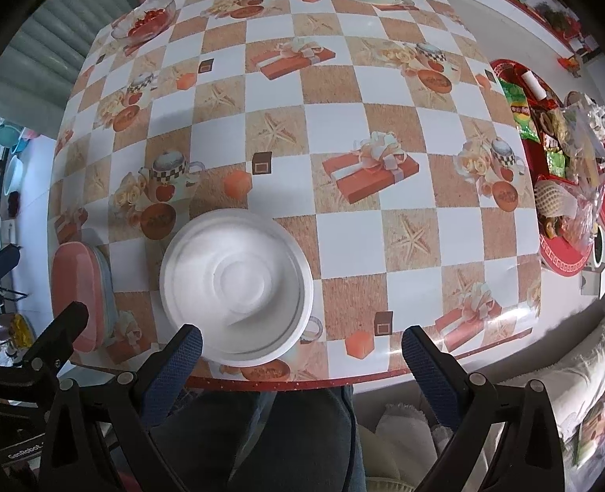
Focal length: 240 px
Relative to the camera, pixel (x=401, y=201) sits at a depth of 23 cm.
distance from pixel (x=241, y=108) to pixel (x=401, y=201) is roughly 20 cm
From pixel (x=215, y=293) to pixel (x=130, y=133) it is 25 cm.
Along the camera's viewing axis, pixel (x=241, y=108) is 23 cm out.
